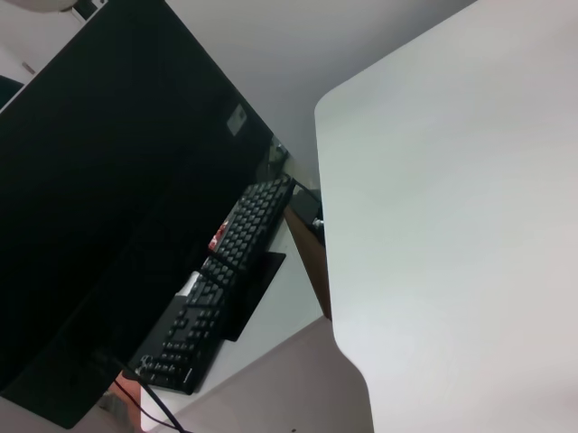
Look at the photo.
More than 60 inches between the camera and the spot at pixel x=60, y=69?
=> no
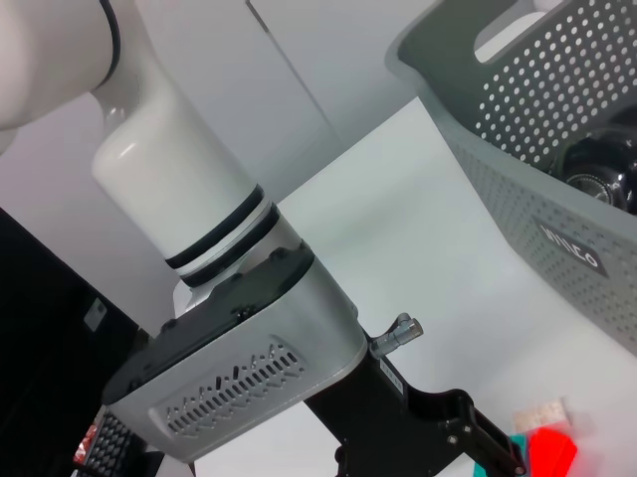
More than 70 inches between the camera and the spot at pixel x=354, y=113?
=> no
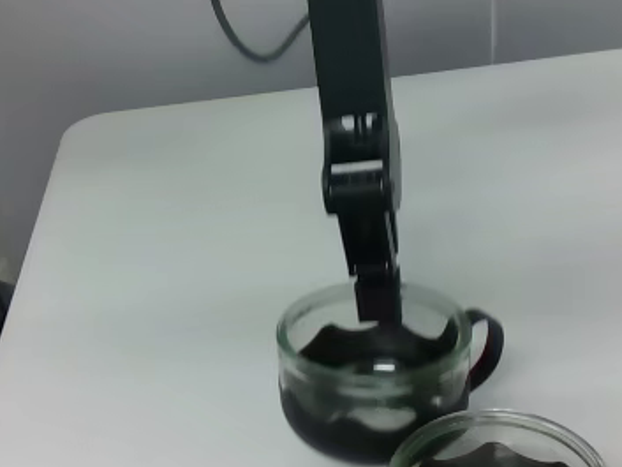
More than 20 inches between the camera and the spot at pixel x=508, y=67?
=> yes
